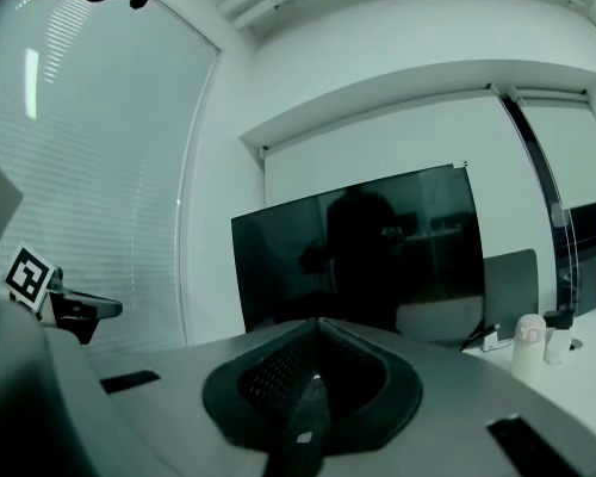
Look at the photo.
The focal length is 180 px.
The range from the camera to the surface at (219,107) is 798 mm.
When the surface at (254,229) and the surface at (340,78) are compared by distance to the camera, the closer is the surface at (254,229).
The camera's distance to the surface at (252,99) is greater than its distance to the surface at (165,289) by 346 mm.
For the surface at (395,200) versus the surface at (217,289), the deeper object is the surface at (217,289).
